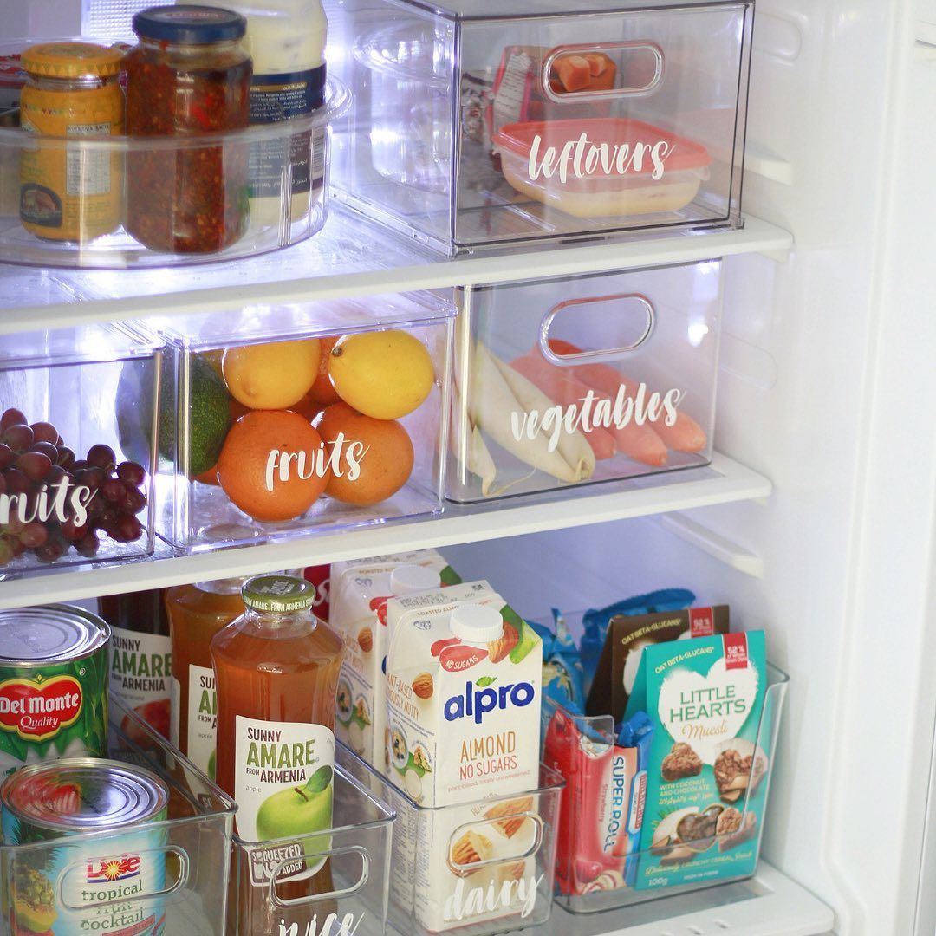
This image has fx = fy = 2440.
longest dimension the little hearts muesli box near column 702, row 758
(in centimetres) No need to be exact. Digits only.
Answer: 16
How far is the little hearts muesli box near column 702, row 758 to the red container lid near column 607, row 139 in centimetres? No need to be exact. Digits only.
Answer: 42
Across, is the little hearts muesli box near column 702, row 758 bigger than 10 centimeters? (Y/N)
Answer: N
